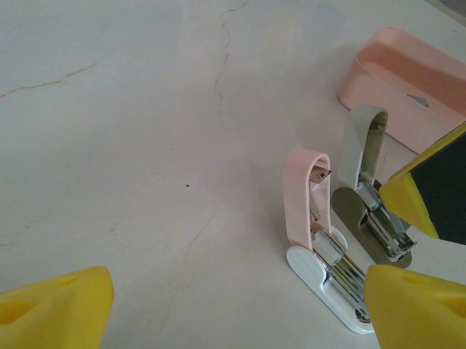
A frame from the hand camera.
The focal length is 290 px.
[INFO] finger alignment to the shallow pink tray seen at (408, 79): Right by 20.7 cm; up by 2.7 cm
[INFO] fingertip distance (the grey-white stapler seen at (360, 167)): 12.7 cm
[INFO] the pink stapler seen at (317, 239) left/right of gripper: Right
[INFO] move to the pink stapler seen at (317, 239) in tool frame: Right by 4.6 cm; down by 3.3 cm; forward by 6.3 cm
